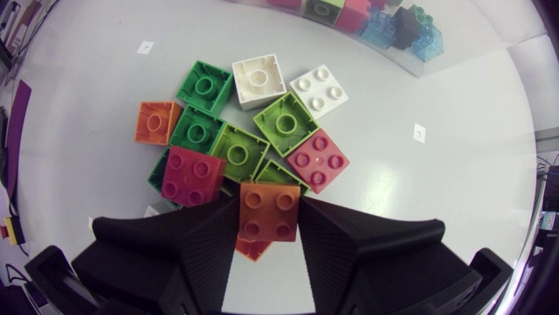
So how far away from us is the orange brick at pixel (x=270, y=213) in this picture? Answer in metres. 0.095
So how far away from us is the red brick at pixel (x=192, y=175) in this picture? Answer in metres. 0.102
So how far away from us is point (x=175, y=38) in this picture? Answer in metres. 0.155
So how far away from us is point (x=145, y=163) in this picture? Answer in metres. 0.144
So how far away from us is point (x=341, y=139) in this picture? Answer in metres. 0.147
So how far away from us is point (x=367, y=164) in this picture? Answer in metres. 0.146
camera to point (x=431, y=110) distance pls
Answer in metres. 0.151
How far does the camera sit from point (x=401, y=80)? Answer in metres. 0.153
